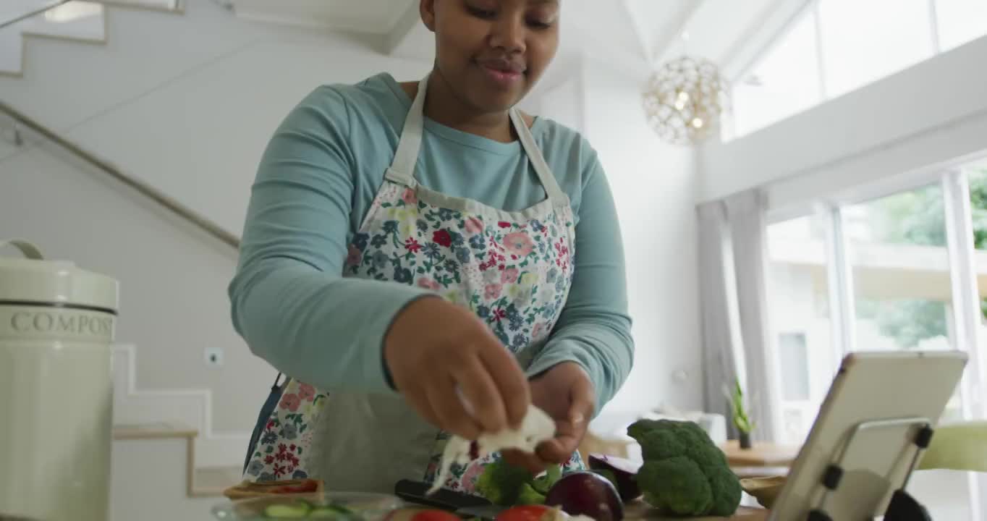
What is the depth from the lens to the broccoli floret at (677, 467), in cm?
97.1
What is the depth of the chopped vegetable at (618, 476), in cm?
107.5
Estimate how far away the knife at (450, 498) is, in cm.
99.3
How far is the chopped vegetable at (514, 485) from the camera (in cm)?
100.0
